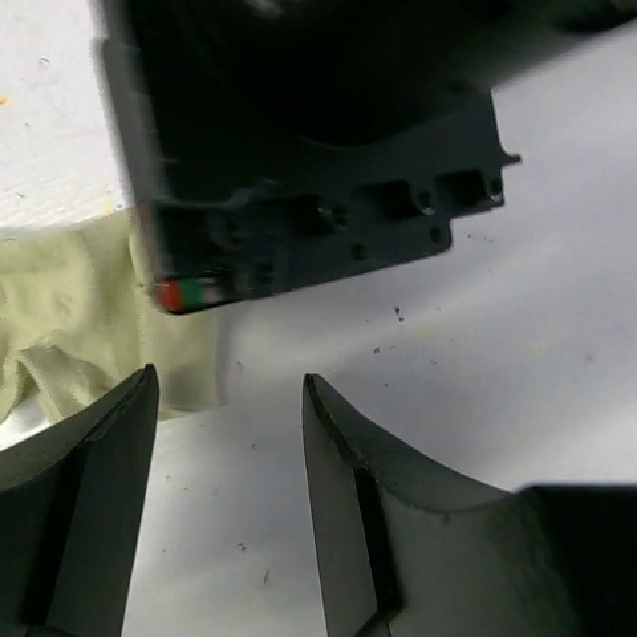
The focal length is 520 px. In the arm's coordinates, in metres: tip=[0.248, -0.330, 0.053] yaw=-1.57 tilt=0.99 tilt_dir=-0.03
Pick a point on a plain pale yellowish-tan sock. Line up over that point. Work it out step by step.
Plain pale yellowish-tan sock: pixel (15, 319)
Going straight down, the gripper lands at: (228, 382)
Gap right in the picture ≈ -0.074 m
Gap up in the picture ≈ 0.020 m
Picture right, in the arm's axes = (cos(yaw), sin(yaw)) = (cos(-1.57), sin(-1.57)) = (0.001, -1.000)
Picture up, in the arm's axes = (-sin(yaw), cos(yaw)) = (1.000, 0.001)
Move = gap right × picture right + gap up × picture up = -0.074 × (0.001, -1.000) + 0.020 × (1.000, 0.001) = (0.020, 0.074) m
Target = tip + move = (0.248, -0.330) + (0.020, 0.074) = (0.268, -0.256) m
Distance to move = √(0.020² + 0.074²) = 0.077 m
Already lined up (within 0.02 m)? 0.077 ≥ 0.02, so no
